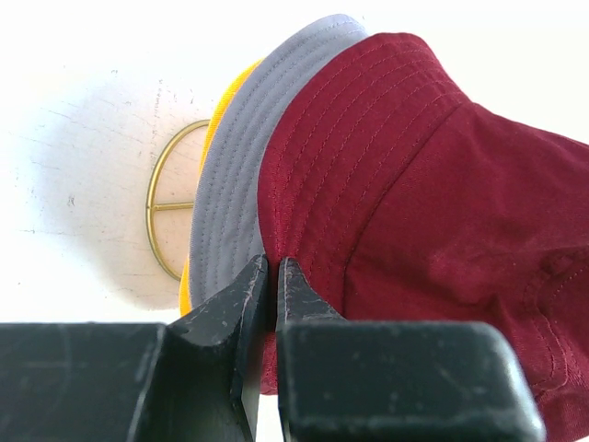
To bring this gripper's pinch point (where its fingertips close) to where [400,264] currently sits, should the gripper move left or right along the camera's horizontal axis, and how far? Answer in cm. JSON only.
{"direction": "right", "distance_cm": 6.2}

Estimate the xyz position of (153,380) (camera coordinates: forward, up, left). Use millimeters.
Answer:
(36, -16, 14)

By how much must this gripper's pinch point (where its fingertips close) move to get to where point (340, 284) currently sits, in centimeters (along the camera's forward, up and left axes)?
(2.4, -1.2, -3.1)

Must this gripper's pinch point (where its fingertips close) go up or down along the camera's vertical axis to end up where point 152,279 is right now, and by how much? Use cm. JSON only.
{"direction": "down", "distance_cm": 2.6}

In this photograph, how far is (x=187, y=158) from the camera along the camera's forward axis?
0.29 m

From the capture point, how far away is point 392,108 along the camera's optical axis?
18.2 centimetres

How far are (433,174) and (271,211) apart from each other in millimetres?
94

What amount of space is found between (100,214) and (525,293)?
0.25 m

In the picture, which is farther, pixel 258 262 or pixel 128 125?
pixel 128 125

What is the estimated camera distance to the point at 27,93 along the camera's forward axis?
185mm

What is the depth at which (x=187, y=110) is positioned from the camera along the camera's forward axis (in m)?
0.28

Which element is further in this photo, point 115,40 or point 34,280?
point 115,40

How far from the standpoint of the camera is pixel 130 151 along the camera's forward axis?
0.799ft

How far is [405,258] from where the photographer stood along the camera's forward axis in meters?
0.18

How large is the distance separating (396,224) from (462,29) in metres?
0.58

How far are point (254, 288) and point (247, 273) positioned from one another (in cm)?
1.6

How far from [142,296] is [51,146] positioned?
124 mm

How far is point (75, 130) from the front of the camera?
0.21m

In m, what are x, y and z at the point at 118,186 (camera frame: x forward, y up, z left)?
(0.240, 0.025, 0.113)

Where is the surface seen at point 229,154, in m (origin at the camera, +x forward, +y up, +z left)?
(0.176, 0.034, 0.028)

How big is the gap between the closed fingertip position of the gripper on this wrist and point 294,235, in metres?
0.02

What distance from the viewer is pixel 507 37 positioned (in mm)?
604

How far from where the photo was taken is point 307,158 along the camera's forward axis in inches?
6.49

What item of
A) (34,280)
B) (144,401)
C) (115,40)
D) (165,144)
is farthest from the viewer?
(165,144)

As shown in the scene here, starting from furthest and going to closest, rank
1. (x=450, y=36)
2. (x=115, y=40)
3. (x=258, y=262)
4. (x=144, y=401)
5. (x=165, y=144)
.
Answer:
(x=450, y=36) → (x=165, y=144) → (x=115, y=40) → (x=258, y=262) → (x=144, y=401)

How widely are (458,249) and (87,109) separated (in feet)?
0.74

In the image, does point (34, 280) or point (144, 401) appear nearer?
point (144, 401)
